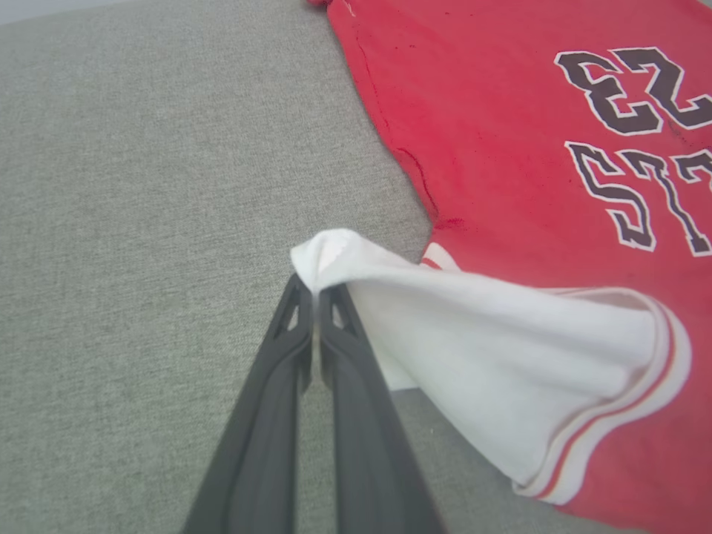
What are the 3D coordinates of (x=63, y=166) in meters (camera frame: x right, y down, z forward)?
(-0.166, -0.057, 0.190)

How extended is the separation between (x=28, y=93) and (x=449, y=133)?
0.926 ft

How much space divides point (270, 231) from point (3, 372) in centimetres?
13.0

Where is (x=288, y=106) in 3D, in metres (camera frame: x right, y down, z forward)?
(-0.041, -0.100, 0.218)

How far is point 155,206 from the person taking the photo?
0.588 ft

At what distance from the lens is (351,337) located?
7.9 cm

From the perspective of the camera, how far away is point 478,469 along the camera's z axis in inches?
5.68

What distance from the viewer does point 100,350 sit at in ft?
0.482

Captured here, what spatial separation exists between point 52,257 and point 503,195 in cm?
22.9

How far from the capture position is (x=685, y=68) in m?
0.258

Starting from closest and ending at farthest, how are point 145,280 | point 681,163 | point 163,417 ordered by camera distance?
point 163,417, point 145,280, point 681,163

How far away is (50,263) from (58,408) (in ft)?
0.228

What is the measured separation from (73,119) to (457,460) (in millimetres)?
281

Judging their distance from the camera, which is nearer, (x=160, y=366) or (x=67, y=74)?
(x=160, y=366)

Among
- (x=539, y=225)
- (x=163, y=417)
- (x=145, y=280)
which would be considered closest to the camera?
(x=163, y=417)

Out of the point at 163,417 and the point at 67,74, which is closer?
the point at 163,417

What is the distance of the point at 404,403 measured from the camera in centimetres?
15.1

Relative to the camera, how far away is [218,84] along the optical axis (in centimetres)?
22.8

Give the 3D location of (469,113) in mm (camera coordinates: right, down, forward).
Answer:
(69, -93, 219)

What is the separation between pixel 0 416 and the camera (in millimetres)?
134

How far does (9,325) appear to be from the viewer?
0.149m

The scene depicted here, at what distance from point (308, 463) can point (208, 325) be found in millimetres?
70

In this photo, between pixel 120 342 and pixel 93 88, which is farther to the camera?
pixel 93 88
